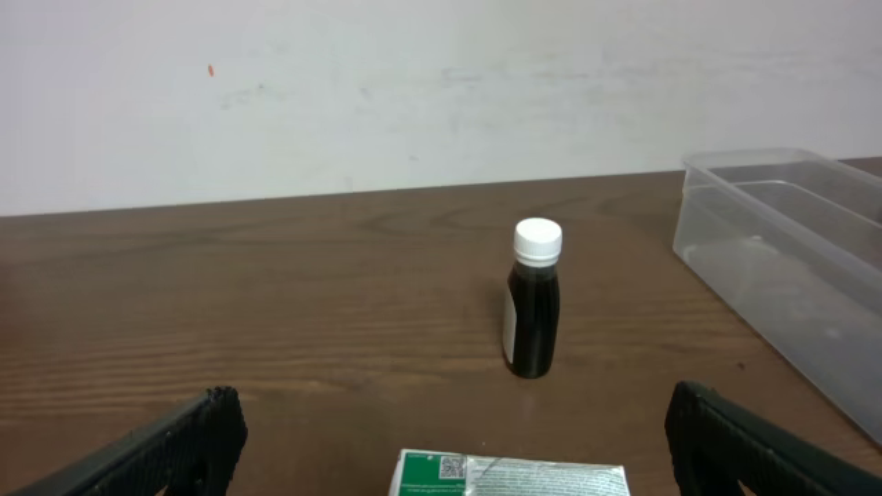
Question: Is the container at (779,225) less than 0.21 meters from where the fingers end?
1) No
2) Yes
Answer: 1

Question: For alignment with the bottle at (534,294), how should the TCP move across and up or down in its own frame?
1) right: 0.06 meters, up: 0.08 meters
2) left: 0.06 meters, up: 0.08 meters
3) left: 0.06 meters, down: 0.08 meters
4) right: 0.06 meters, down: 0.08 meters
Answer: 4

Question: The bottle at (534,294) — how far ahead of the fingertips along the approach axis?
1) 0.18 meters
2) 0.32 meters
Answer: 1

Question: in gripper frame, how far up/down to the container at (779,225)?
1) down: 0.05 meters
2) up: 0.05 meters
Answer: 1

